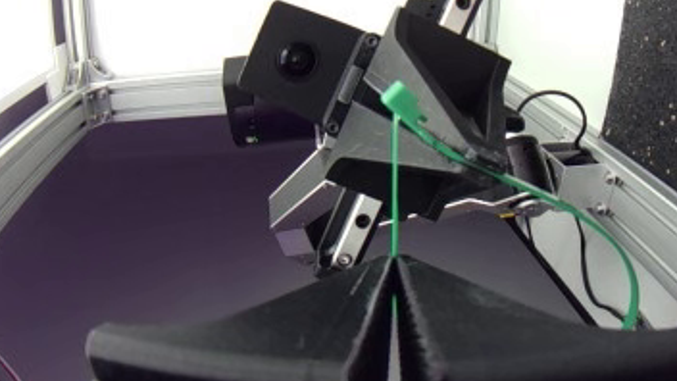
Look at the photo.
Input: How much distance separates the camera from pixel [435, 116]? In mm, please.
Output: 104
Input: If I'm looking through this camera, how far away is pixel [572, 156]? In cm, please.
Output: 43.4
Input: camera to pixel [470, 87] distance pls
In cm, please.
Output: 15.2
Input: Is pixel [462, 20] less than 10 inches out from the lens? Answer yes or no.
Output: Yes
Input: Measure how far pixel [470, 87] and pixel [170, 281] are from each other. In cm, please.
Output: 83.6
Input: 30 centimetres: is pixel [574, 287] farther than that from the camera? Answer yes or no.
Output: Yes
